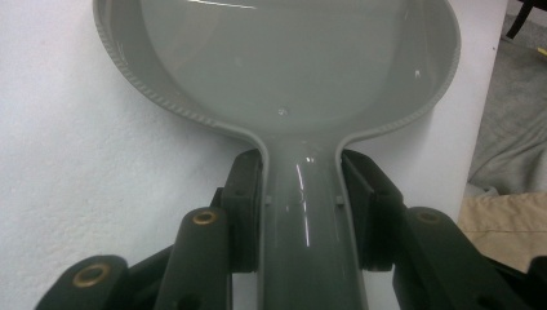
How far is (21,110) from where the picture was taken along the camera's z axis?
0.481ft

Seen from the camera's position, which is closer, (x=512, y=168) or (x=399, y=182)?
(x=399, y=182)

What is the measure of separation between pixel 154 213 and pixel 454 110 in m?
0.189

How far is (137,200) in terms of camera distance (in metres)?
0.136

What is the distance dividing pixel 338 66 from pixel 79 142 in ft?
0.484

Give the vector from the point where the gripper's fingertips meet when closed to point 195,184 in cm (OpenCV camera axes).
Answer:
(-5.0, 0.7, 3.0)

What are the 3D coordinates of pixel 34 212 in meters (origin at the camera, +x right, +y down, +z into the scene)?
(-0.111, 0.026, 0.128)

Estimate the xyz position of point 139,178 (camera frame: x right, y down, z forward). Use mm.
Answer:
(-67, 12, 141)

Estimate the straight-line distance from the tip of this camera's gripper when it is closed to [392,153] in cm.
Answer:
7.6

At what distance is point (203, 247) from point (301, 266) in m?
0.030

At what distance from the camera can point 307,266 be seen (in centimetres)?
7.5

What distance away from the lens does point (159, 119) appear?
0.501 ft

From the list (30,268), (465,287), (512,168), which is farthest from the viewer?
(512,168)

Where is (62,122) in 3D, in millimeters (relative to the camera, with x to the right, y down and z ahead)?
(-112, -18, 147)

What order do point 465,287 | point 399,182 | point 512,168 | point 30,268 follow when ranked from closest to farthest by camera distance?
point 465,287
point 30,268
point 399,182
point 512,168

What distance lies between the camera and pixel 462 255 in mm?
55

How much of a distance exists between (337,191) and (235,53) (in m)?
0.108

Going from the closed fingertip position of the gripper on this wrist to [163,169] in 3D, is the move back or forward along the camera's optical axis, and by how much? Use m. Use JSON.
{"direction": "forward", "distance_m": 0.030}

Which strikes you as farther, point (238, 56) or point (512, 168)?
point (512, 168)

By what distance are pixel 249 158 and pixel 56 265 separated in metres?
0.102

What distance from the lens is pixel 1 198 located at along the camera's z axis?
0.421 ft

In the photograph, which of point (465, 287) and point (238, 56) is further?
point (238, 56)

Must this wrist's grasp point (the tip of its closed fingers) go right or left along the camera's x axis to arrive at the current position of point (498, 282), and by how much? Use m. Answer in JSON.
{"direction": "right", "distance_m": 0.030}

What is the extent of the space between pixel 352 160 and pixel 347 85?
0.082 metres

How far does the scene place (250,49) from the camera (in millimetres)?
162

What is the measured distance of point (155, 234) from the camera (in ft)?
0.431

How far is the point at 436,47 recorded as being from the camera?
0.160 meters
